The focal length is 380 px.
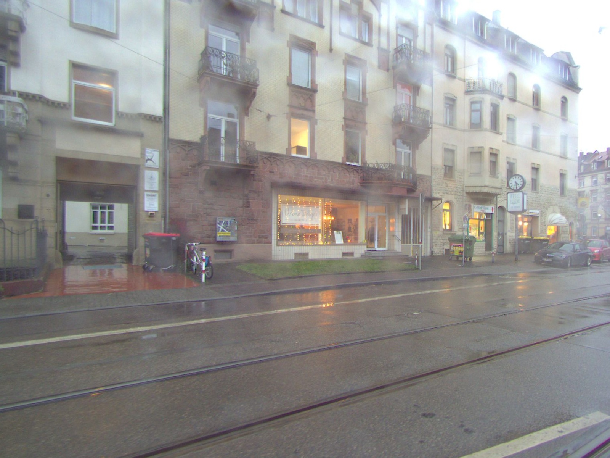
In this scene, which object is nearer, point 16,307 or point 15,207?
point 16,307

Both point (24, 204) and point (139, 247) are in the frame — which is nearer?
point (24, 204)

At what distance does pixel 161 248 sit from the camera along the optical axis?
13.2m

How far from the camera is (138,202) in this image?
1533 cm

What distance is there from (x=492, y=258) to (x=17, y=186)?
21807 millimetres

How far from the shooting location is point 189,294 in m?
11.4

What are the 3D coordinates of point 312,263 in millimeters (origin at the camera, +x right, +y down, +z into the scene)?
(289, 1293, 14440)

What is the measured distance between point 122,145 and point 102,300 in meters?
8.46

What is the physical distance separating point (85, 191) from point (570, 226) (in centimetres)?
4010

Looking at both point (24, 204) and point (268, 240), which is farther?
point (268, 240)

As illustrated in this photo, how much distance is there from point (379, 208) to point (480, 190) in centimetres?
798

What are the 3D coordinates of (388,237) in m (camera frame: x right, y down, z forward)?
(5.19, 0.49, 23.05)

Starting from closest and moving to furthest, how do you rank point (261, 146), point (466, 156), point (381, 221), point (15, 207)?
1. point (15, 207)
2. point (261, 146)
3. point (381, 221)
4. point (466, 156)

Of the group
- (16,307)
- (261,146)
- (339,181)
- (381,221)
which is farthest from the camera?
(381,221)

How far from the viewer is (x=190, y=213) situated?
16.5 m

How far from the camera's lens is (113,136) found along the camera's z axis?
1490 centimetres

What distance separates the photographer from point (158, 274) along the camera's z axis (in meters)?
12.7

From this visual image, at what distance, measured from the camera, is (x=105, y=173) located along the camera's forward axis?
1551 centimetres

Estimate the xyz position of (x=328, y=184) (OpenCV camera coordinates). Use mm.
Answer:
(1213, -2142, 19090)

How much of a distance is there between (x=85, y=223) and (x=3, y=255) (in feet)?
79.6

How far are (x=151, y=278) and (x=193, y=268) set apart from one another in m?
2.85

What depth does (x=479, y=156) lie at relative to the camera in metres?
25.7

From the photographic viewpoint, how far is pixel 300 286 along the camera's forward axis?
35.5ft
